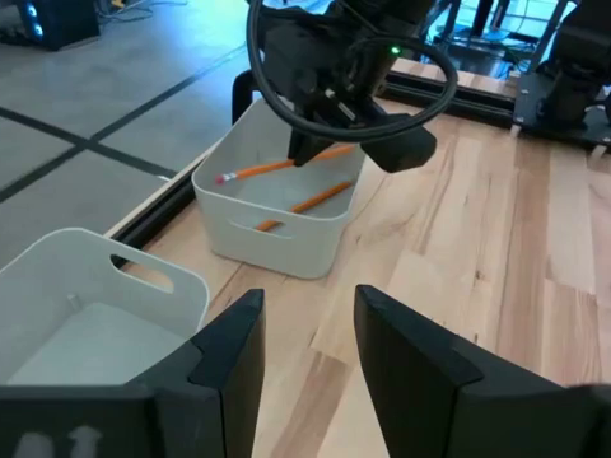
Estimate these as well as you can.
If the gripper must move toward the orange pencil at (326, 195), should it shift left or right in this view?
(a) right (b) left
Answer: a
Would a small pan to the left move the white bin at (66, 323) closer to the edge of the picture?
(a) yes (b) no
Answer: b
